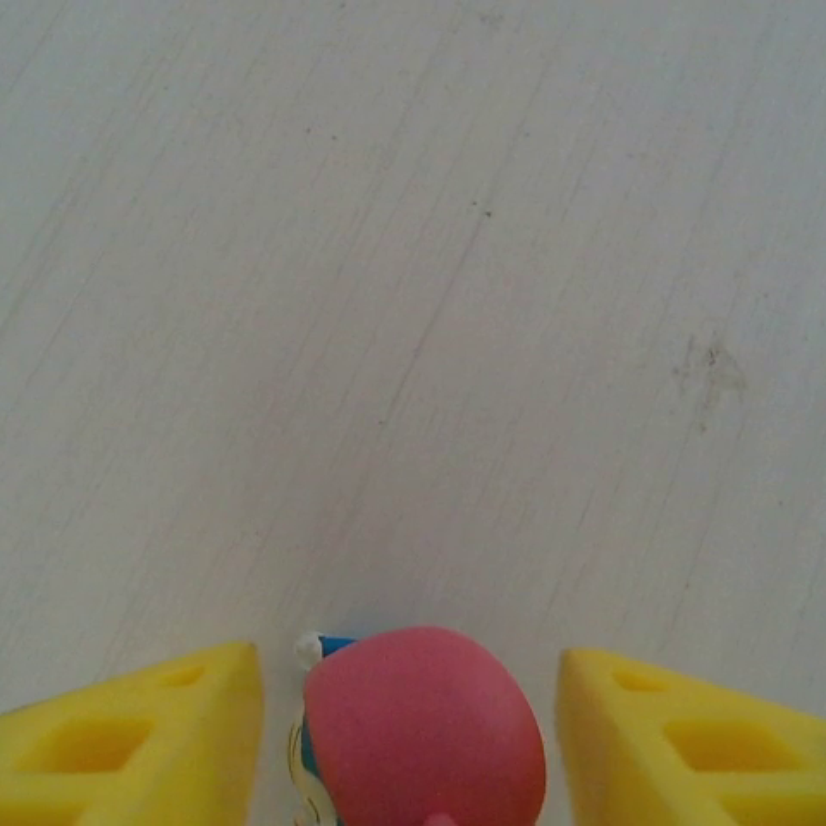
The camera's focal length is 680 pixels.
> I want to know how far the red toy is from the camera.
6.9 cm
